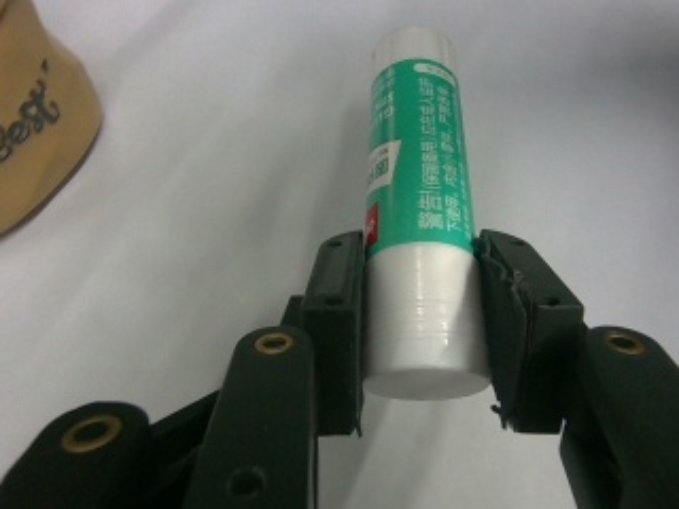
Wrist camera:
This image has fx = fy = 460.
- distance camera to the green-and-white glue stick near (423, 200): 3 inches
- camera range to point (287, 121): 8 inches
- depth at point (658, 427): 2 inches
